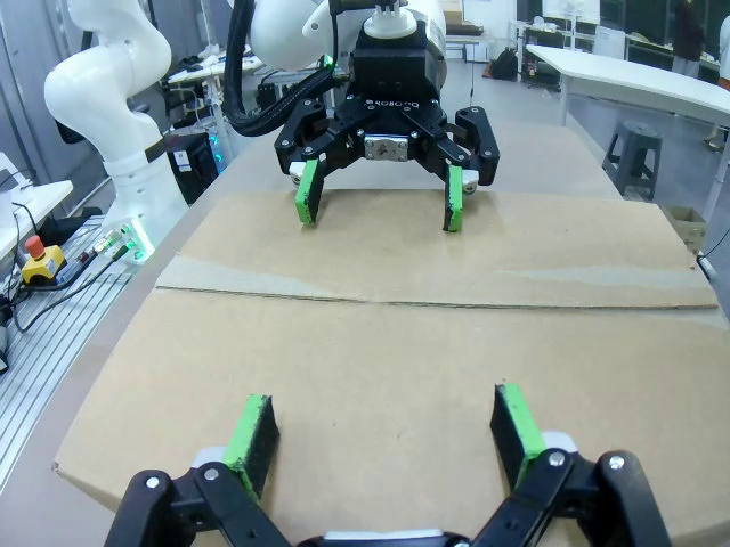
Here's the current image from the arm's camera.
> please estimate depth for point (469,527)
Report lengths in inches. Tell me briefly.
4.5 in from the camera.
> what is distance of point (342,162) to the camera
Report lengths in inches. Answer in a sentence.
I'd say 11.1 in.
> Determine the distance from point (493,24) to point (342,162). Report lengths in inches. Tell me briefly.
Estimated: 192.0 in.
